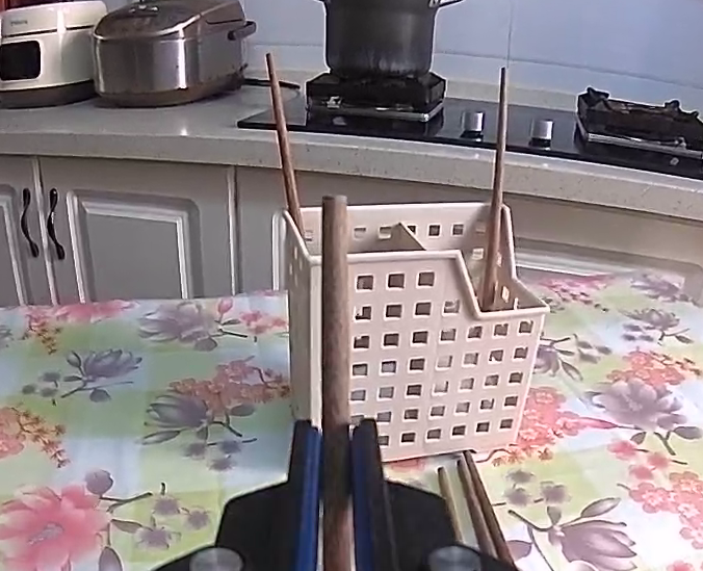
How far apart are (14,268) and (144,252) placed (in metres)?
0.321

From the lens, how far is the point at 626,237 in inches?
31.43

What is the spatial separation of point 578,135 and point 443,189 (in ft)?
1.020

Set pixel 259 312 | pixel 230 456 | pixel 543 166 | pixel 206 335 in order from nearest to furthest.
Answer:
pixel 230 456 < pixel 206 335 < pixel 259 312 < pixel 543 166

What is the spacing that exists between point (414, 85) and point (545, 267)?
0.374 metres

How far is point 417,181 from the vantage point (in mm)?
824

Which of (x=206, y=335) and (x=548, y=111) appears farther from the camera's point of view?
(x=548, y=111)

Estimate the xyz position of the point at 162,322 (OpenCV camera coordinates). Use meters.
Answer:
(-0.169, 0.034, 0.560)

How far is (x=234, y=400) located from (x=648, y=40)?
1176 millimetres

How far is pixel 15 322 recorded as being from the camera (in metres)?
0.543

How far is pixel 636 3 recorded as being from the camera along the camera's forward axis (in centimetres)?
115.4

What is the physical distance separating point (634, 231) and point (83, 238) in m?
0.869

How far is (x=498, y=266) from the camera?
1.369 ft

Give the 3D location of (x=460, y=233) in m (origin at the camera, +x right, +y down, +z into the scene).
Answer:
(0.072, -0.035, 0.423)

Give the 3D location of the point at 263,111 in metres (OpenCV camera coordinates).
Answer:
(-0.143, -0.285, 1.021)

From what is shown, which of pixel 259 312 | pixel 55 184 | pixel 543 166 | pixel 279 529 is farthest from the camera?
pixel 55 184

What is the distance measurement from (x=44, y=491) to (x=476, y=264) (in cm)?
31.9

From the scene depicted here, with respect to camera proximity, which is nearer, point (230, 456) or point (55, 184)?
point (230, 456)

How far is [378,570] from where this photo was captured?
0.074 m

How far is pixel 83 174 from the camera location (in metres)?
0.982

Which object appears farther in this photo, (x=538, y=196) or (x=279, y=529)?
(x=538, y=196)

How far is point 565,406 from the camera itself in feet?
1.522

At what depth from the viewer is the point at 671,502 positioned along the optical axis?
0.362m
